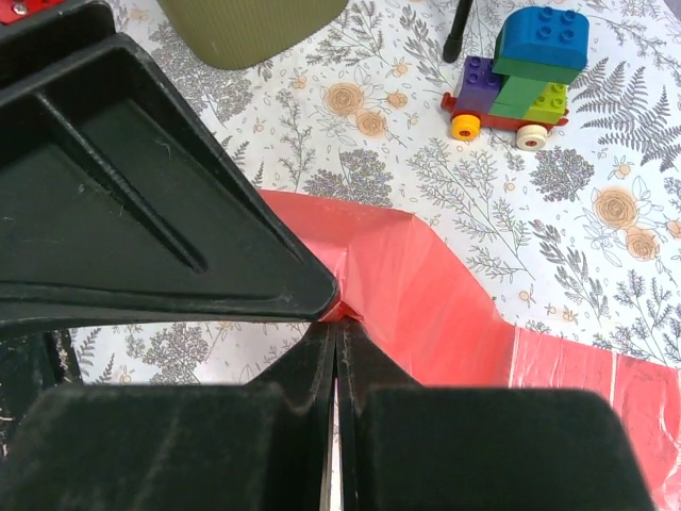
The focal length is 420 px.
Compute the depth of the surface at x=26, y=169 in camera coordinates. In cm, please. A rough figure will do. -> 9
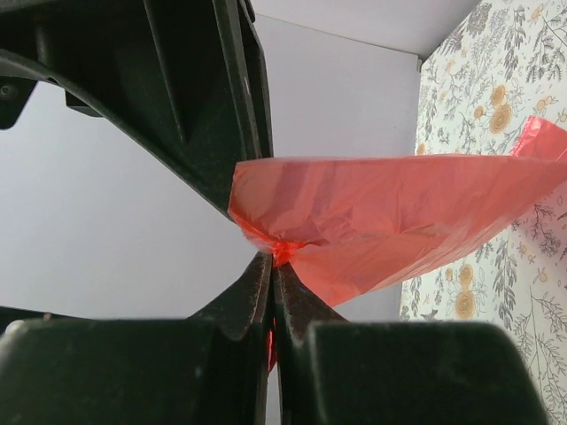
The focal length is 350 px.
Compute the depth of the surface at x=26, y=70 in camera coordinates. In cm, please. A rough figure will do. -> 11
